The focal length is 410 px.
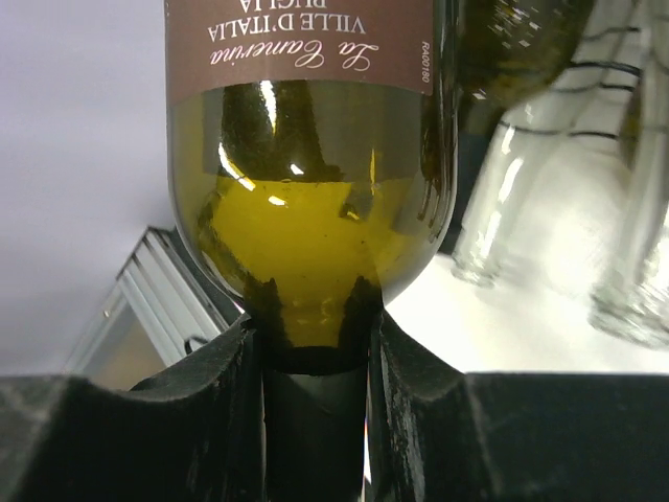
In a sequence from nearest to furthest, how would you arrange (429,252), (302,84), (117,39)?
(302,84) → (429,252) → (117,39)

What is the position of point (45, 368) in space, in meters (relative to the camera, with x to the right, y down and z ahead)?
(-0.413, 0.163, 0.573)

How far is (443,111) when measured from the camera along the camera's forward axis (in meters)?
0.107

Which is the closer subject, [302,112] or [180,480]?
[180,480]

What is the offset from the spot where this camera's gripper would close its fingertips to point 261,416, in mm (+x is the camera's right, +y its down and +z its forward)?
(-15, 26, -34)

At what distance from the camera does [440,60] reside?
104 mm

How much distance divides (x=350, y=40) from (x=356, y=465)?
0.367ft

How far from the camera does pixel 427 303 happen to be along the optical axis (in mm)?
347

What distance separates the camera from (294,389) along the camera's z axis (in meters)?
0.111

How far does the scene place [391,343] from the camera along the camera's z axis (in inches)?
3.88

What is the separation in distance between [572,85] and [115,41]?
385 millimetres

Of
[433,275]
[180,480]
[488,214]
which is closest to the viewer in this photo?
[180,480]

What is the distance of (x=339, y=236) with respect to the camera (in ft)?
0.315

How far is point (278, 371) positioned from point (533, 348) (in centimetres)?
25.2

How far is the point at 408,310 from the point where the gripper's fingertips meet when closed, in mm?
218

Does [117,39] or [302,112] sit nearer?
[302,112]

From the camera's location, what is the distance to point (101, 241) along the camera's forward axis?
1.641 feet

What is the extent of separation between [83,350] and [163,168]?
0.976 ft

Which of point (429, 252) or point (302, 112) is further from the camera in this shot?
point (429, 252)

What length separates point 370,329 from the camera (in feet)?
0.375

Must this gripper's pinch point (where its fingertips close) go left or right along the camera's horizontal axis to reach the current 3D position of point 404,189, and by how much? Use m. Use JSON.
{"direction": "right", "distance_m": 0.022}

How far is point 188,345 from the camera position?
47.7cm

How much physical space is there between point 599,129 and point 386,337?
0.290 m

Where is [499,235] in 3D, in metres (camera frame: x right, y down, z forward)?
(0.114, -0.012, 0.287)

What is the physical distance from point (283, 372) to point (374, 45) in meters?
0.085

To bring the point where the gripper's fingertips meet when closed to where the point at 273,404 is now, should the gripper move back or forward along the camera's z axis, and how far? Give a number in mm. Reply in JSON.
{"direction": "back", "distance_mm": 35}

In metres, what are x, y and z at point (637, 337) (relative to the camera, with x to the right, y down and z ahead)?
(0.201, 0.056, 0.272)
